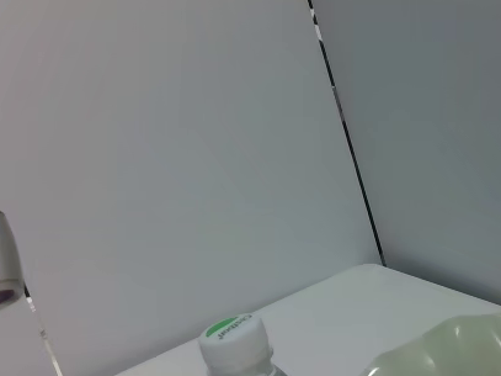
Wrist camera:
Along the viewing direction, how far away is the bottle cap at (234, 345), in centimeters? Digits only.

35.2

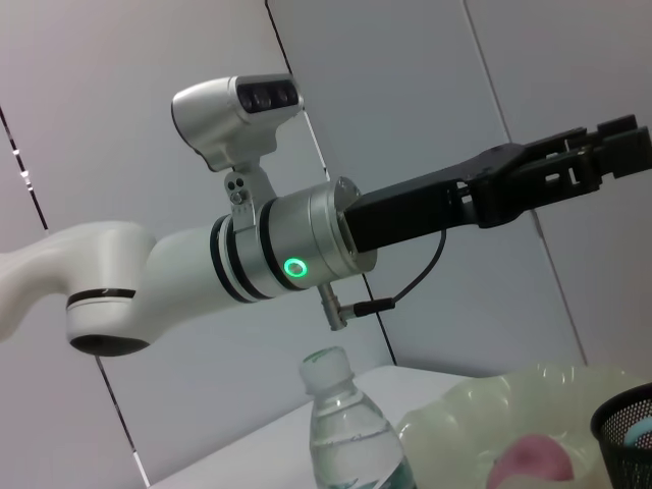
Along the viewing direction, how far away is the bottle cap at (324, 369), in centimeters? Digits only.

38.1

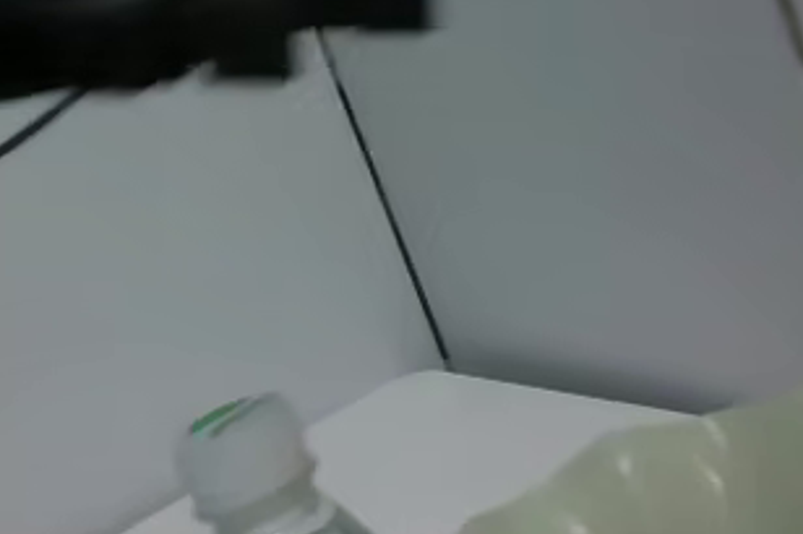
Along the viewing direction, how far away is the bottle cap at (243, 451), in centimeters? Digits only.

38.3

